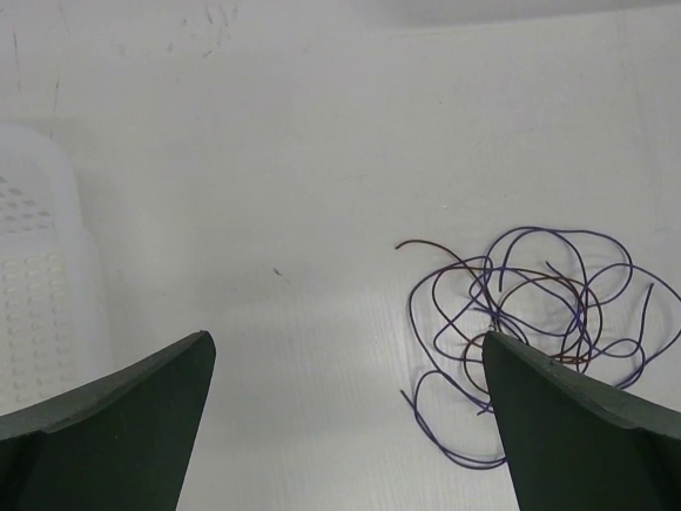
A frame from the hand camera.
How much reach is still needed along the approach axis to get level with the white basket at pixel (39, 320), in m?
0.118 meters
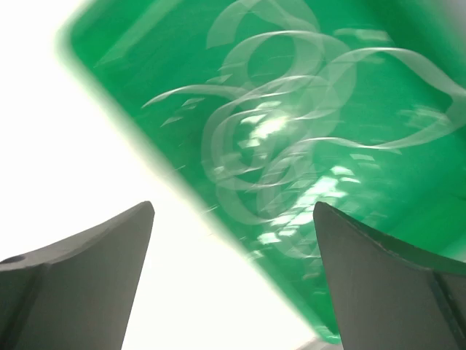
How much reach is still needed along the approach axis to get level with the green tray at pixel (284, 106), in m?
0.169 meters
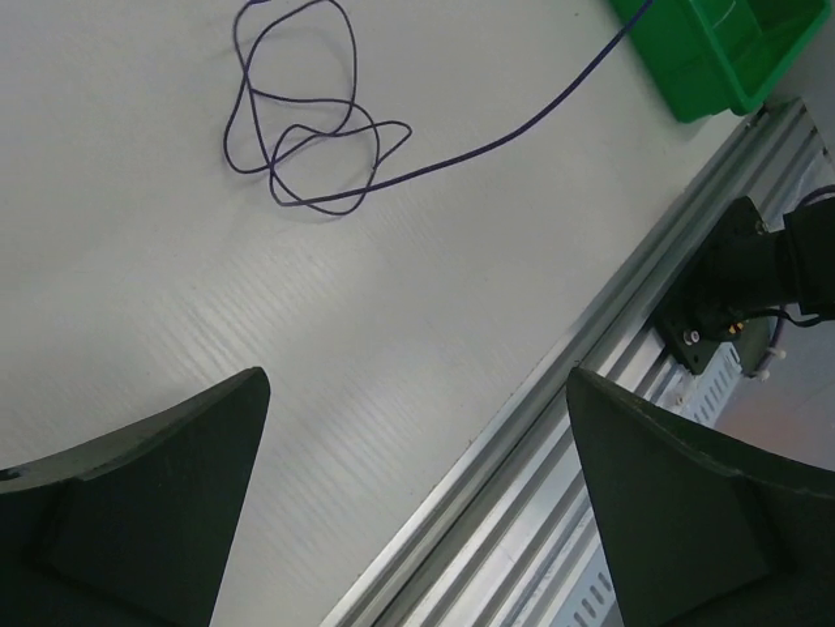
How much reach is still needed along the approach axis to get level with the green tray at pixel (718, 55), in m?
0.341 meters
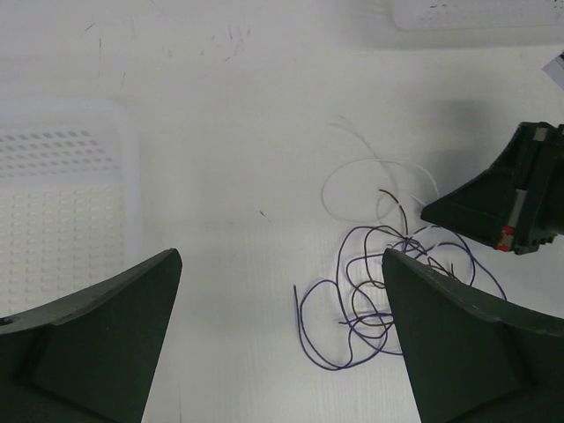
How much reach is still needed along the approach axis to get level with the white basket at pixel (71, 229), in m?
0.142 meters
